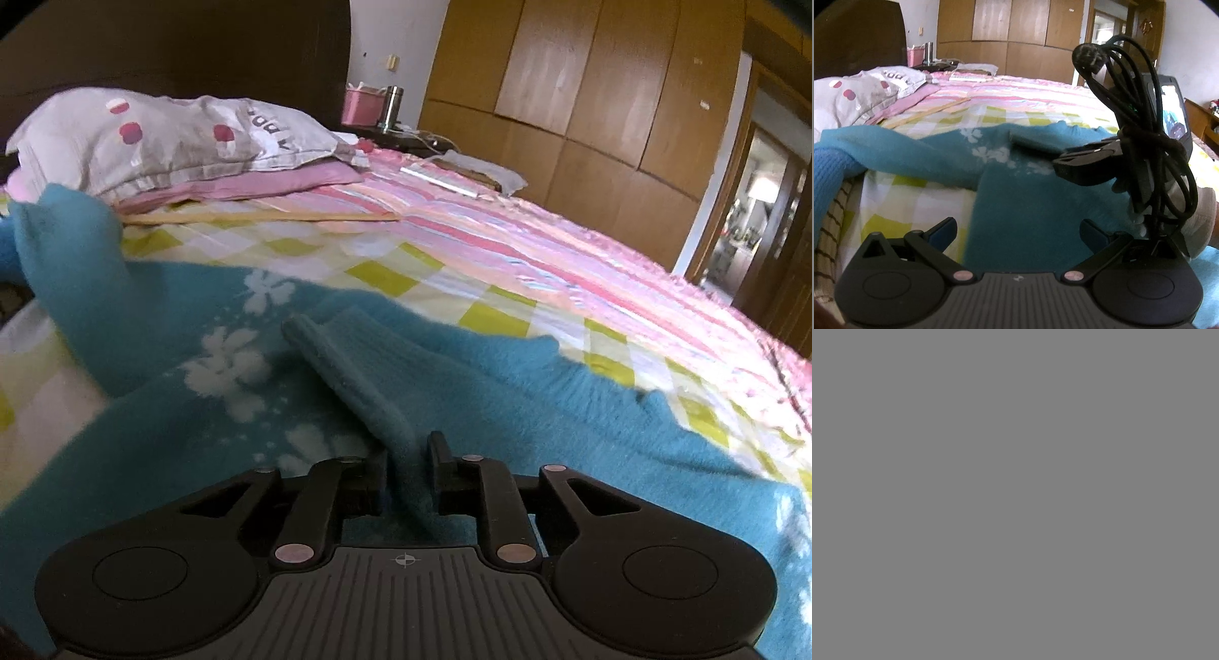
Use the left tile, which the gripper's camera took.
extra depth of pixel x=581, y=151 over the yellow-checked bedsheet near x=407, y=274:
49.9 inches
pixel x=117, y=193 vs pixel x=683, y=220 closest:
pixel x=117, y=193
less depth (pixel x=382, y=407 vs pixel x=290, y=154):
pixel x=382, y=407
pixel x=217, y=284 / the yellow-checked bedsheet near x=407, y=274 distance:
7.3 inches
Euclidean distance pixel x=382, y=407 to pixel x=581, y=151:
80.6 inches
real distance pixel x=290, y=154 to pixel x=683, y=220:
78.1 inches
